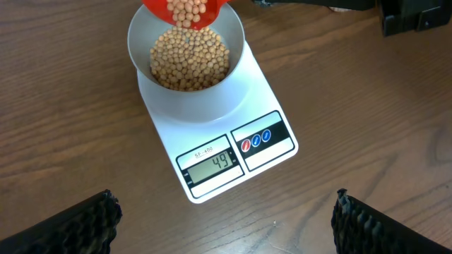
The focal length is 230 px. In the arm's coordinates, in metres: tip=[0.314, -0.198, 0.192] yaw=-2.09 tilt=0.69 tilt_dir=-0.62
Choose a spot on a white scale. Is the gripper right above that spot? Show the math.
White scale: pixel (219, 152)
Spot straight below the gripper: (213, 190)
Gap right in the picture: about 0.008 m
Gap up in the picture: about 0.045 m
Picture right, in the arm's axes = (cos(yaw), sin(yaw)) = (cos(-2.09), sin(-2.09)) = (-0.496, -0.868)
Picture up, in the arm's axes = (-sin(yaw), cos(yaw)) = (0.868, -0.496)
Move = gap right * picture right + gap up * picture up = 0.008 * (-0.496, -0.868) + 0.045 * (0.868, -0.496) = (0.035, -0.029) m
Target = tip + move = (0.314, -0.198) + (0.035, -0.029) = (0.349, -0.227) m
Distance to move = sqrt(0.035^2 + (-0.029)^2) = 0.045 m
Lined up (within 0.02 m)? 0.045 >= 0.02, so no
